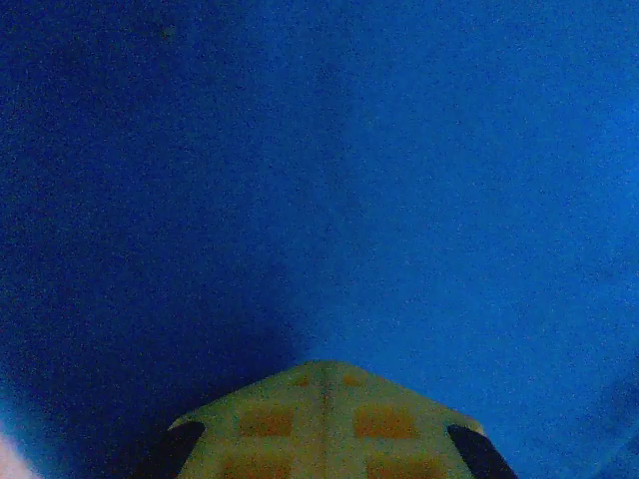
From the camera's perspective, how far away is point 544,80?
4.18 inches

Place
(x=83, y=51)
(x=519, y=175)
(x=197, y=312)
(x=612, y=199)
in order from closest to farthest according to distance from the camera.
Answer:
(x=83, y=51)
(x=197, y=312)
(x=519, y=175)
(x=612, y=199)

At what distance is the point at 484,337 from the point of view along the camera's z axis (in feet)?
0.44

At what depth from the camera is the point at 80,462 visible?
89 mm

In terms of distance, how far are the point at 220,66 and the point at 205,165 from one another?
19 millimetres

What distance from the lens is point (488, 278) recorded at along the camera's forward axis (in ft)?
0.41

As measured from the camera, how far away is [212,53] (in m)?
0.07

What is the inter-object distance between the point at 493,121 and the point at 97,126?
0.09 meters

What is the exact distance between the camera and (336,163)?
0.09m

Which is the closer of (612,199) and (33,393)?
(33,393)

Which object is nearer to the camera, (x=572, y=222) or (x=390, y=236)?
(x=390, y=236)

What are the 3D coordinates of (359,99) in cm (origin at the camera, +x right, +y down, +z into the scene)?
(0.9, -3.1, 8.7)

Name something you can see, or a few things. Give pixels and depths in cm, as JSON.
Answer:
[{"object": "t-shirt", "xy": [400, 180], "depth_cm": 9.9}]

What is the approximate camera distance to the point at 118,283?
0.262 ft

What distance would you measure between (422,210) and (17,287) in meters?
0.09

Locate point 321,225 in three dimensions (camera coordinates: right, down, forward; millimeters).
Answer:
(1, -3, 94)

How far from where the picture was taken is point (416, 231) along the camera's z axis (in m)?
0.11

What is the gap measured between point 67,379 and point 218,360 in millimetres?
32
